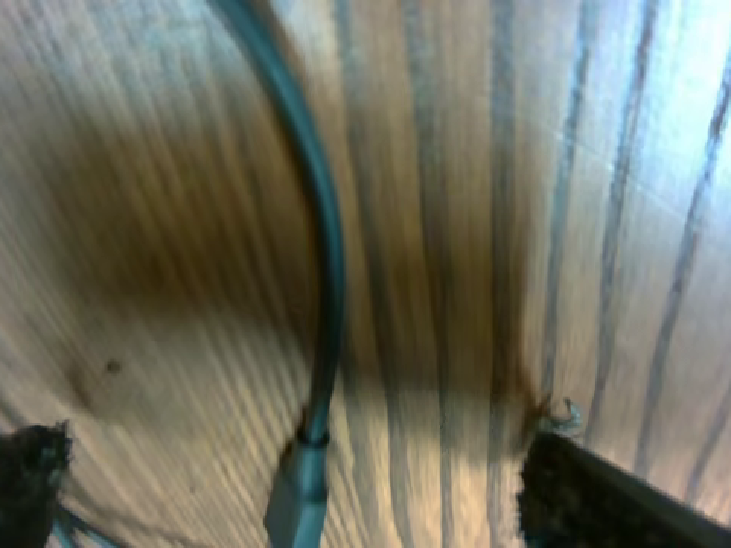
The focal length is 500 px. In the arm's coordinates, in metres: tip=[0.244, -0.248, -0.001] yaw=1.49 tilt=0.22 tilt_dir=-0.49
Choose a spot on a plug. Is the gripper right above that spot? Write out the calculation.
Plug: at (297, 497)
Going straight down, the gripper lands at: (300, 428)
Error right in the picture ≈ 0.000 m
Error up in the picture ≈ -0.020 m
Picture right, in the arm's axes = (cos(yaw), sin(yaw)) = (cos(1.49), sin(1.49)) = (0.081, 0.997)
Picture up, in the arm's axes = (-sin(yaw), cos(yaw)) = (-0.997, 0.081)
Move = error right × picture right + error up × picture up = 0.000 × (0.081, 0.997) + (-0.020) × (-0.997, 0.081) = (0.020, -0.002) m
New position = tip + move = (0.244, -0.248) + (0.020, -0.002) = (0.264, -0.250) m
Distance to move = √(0.020² + (-0.002)²) = 0.02010 m
Lined up (within 0.02 m)? 0.02010 ≥ 0.02, so no
